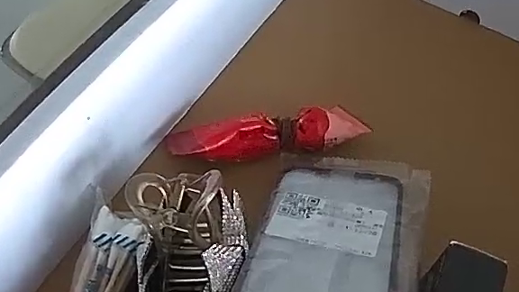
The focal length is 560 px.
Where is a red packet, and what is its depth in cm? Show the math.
Position in the image: (250, 136)
Endpoints: (167, 147), (362, 122)
Apparent size = √((362 - 167)² + (147 - 122)²) = 197 px
Actual size ≈ 12.7 cm
Distance from the camera = focal length · actual size / apparent size = 560 · 12.7 / 197 = 36.1 cm
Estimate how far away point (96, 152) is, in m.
0.307
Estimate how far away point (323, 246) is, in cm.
27.4
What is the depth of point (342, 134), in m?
0.344
